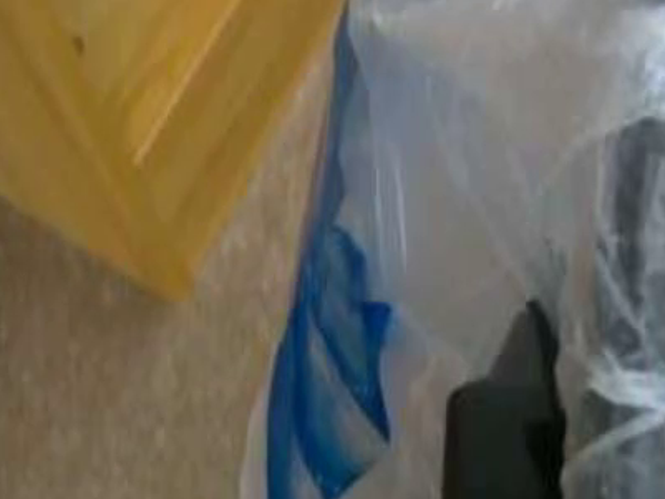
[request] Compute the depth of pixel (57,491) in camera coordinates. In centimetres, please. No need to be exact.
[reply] 46 cm
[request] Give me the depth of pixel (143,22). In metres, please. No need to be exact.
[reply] 0.45 m
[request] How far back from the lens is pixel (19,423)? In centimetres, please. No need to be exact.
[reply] 48 cm
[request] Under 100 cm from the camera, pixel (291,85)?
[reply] yes
